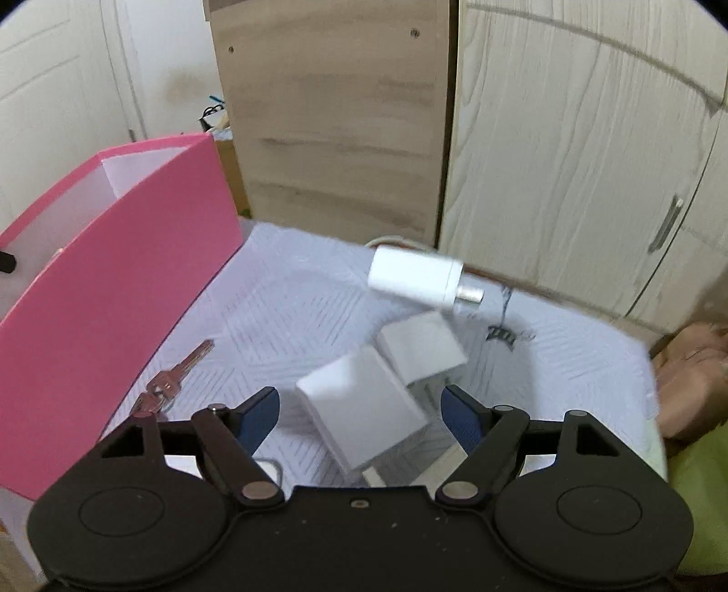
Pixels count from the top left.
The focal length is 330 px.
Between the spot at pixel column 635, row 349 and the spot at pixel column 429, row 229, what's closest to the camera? The spot at pixel column 635, row 349
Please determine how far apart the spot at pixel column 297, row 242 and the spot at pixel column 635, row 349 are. Roughly 0.309 meters
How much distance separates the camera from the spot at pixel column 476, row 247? Roughly 0.558 meters
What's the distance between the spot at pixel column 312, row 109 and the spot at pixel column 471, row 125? Roughly 0.285 meters
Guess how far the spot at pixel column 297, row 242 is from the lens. Roughly 0.301 meters
